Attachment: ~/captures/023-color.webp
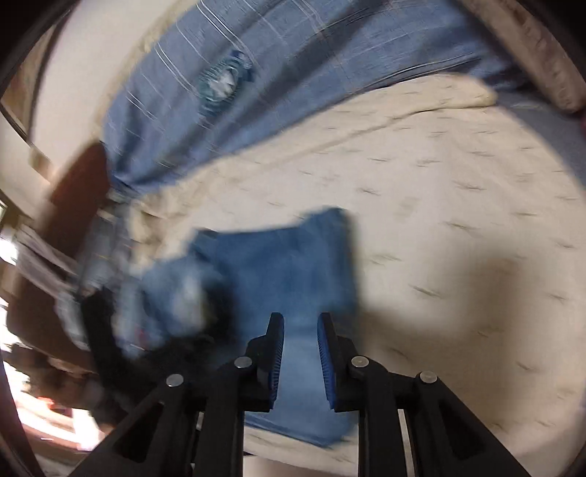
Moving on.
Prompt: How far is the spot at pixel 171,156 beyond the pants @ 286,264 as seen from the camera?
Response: 29.6 centimetres

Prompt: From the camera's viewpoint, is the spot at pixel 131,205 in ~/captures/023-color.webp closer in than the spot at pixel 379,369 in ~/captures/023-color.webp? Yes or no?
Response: No

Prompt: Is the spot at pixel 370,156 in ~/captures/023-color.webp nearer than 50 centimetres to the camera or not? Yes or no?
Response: Yes

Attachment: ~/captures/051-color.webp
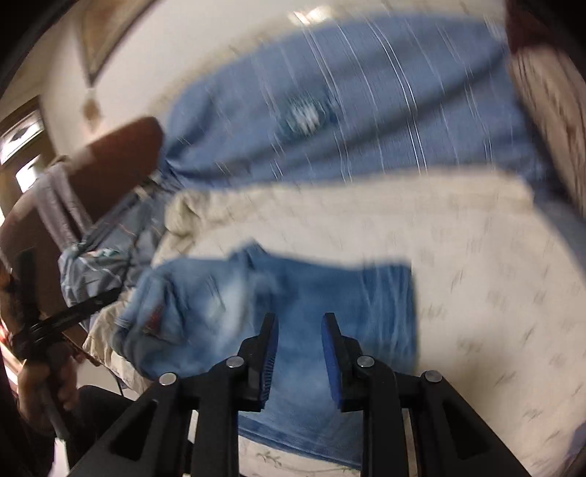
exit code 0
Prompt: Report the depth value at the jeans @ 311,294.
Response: 22.3 centimetres

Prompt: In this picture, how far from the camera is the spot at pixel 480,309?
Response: 14.9 centimetres

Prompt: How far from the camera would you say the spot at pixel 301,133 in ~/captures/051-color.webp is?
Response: 47.0 centimetres

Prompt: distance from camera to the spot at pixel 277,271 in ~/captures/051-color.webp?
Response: 25.9 centimetres

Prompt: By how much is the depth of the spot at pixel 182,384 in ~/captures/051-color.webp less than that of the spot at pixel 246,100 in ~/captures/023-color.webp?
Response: 31.7 centimetres

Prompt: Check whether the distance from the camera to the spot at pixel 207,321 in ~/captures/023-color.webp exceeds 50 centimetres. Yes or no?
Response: No

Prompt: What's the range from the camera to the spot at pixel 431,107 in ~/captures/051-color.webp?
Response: 33.8 centimetres

